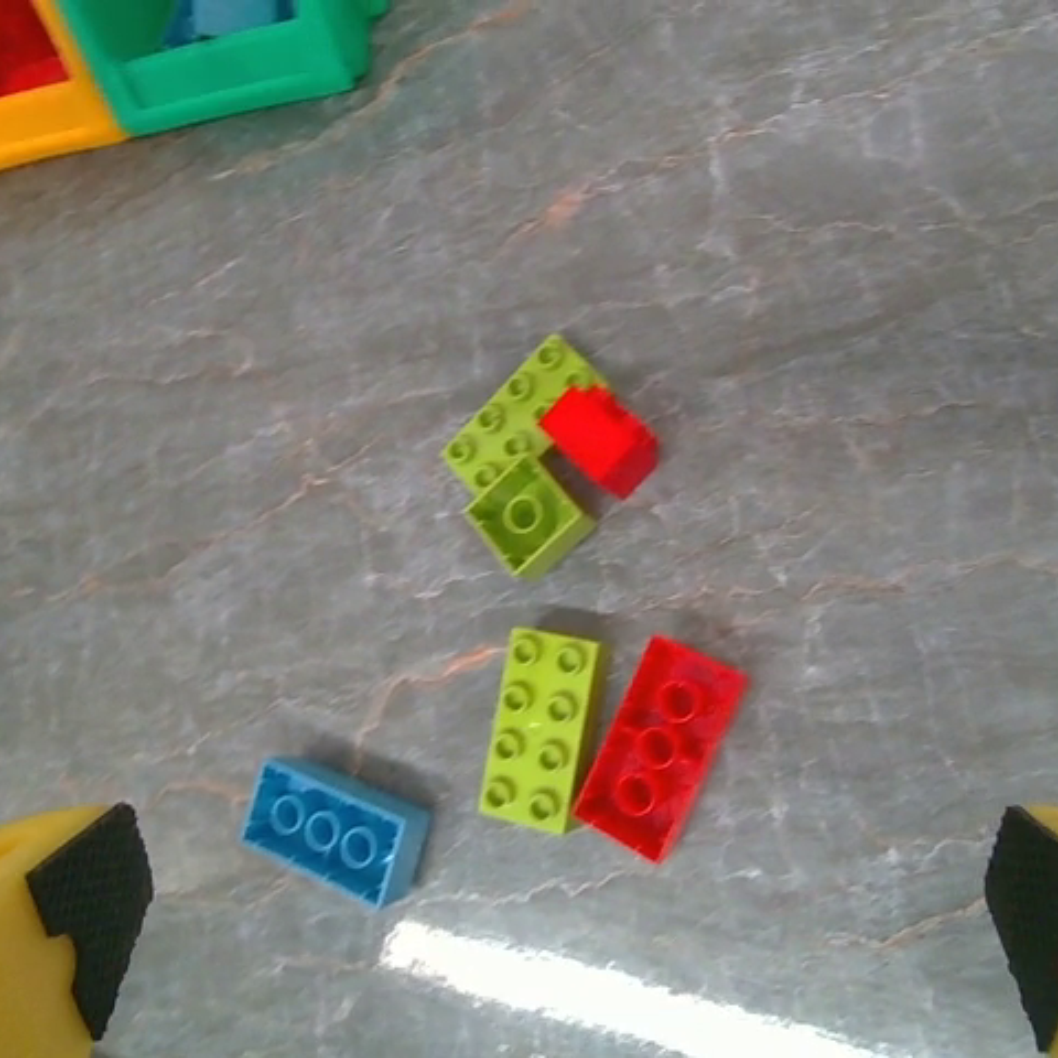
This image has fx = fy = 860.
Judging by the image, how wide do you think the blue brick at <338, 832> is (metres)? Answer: 0.035 metres.
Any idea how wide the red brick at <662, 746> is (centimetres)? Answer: 3.4 centimetres.
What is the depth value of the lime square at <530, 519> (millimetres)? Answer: 310 millimetres.
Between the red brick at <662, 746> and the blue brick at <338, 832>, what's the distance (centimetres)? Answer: 12.1 centimetres.
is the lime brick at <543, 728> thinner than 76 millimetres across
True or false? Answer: True.
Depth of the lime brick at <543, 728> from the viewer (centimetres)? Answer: 28.7 centimetres.
